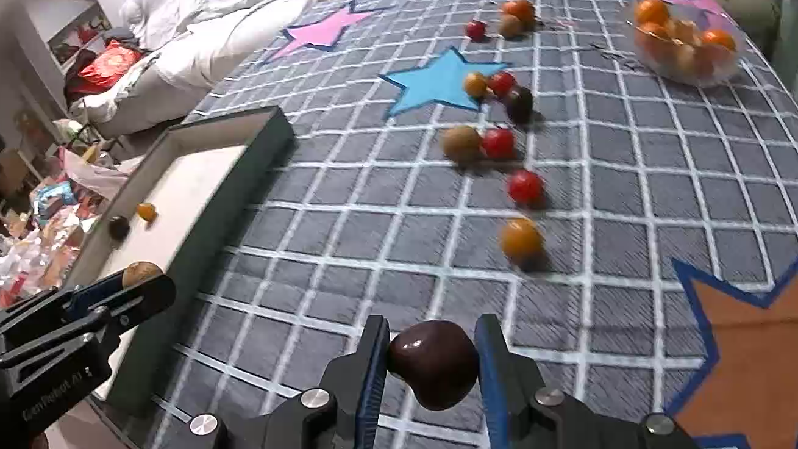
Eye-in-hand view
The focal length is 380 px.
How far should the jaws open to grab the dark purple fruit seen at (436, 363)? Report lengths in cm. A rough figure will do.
Around 3 cm
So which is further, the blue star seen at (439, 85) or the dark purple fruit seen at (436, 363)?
The blue star
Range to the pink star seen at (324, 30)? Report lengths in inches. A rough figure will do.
Around 21 in
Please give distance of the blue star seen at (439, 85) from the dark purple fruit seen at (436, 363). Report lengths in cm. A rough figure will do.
Around 28 cm
